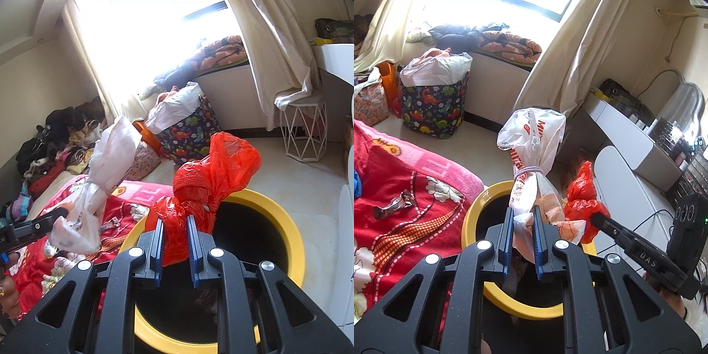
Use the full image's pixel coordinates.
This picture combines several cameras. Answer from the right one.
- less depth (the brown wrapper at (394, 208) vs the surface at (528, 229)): surface at (528, 229)
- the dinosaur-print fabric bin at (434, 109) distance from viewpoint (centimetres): 90.2
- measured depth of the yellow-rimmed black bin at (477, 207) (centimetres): 25.1
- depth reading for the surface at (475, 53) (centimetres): 101.5
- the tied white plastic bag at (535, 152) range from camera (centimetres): 15.9
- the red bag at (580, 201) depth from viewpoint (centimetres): 22.1
